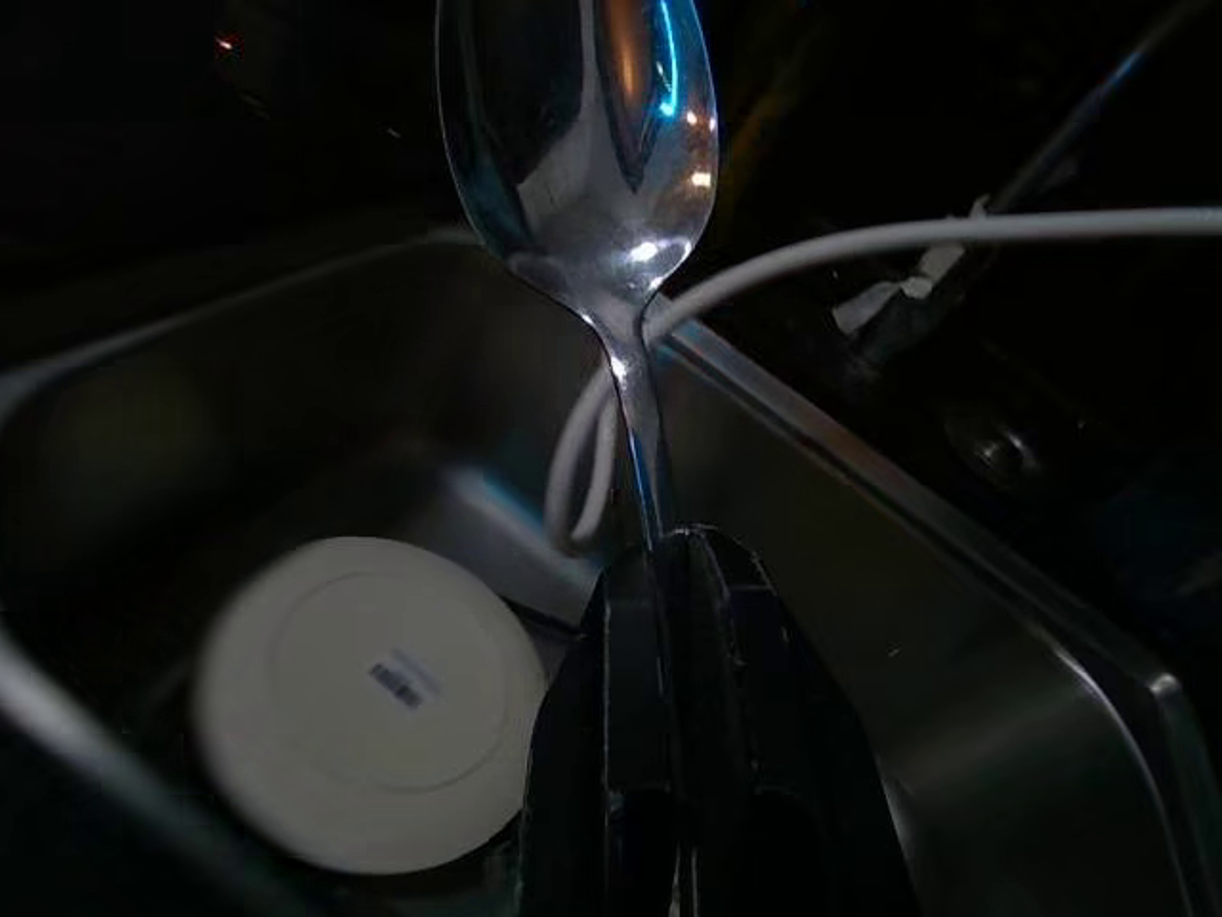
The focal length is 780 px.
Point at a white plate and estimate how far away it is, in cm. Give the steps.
Pixel: (365, 696)
Endpoints: (327, 869), (402, 543)
Span in the image = sqrt((402 - 327)**2 + (869 - 543)**2) = 335 px
Physical span ~ 20.0 cm
Depth = focal length * physical span / span in the image = 780 * 20.0 / 335 = 46.6 cm
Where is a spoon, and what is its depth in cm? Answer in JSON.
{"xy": [583, 134], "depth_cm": 13.4}
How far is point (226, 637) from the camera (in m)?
0.416
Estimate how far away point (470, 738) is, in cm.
44.4
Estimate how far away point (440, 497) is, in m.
0.581
